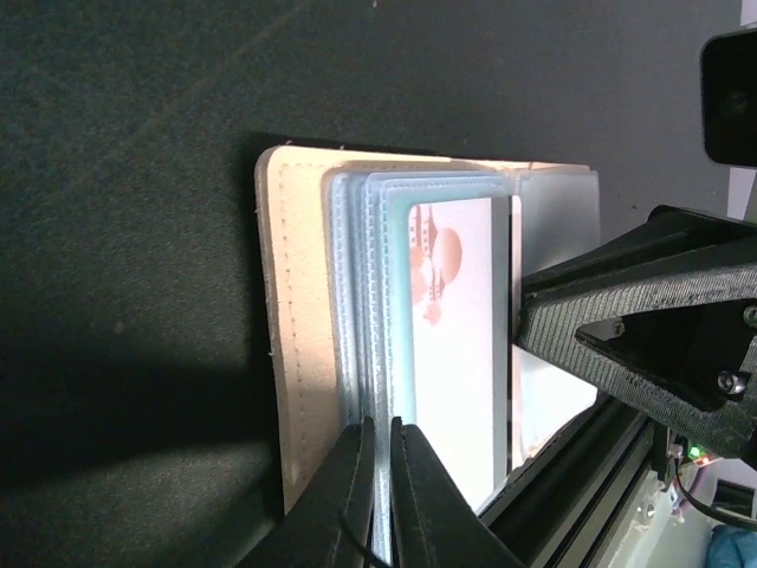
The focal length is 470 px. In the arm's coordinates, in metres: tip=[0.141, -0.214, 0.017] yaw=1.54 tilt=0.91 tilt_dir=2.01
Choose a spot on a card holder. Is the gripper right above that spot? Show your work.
Card holder: at (296, 308)
Going straight down, the gripper lands at: (380, 447)
Error right in the picture ≈ -0.017 m
Error up in the picture ≈ 0.029 m
Picture right, in the arm's axes = (cos(yaw), sin(yaw)) = (cos(1.54), sin(1.54)) = (0.031, 1.000)
Picture up, in the arm's axes = (-sin(yaw), cos(yaw)) = (-1.000, 0.031)
Move = error right × picture right + error up × picture up = -0.017 × (0.031, 1.000) + 0.029 × (-1.000, 0.031) = (-0.030, -0.016) m
New position = tip + move = (0.141, -0.214) + (-0.030, -0.016) = (0.111, -0.230) m
Length of the move = √((-0.030)² + (-0.016)²) = 0.034 m
Lined up (within 0.02 m)? 0.034 ≥ 0.02, so no
